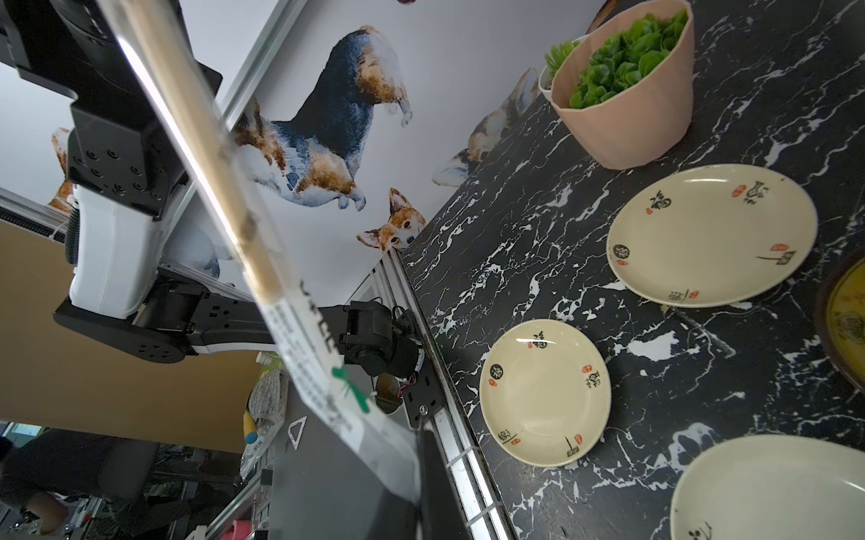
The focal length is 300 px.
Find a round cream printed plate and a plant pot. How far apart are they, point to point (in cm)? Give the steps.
Round cream printed plate: pixel (545, 377), depth: about 35.3 cm
Plant pot: pixel (626, 130), depth: about 33.2 cm
Difference in the image plane: about 27.3 cm
Depth difference = 35.3 - 33.2 = 2.1 cm
Distance = sqrt(difference in the image plane^2 + depth difference^2) = sqrt(27.3^2 + 2.1^2) = 27.4 cm
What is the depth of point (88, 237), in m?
0.23
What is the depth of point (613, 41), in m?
0.34
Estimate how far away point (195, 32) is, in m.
0.45
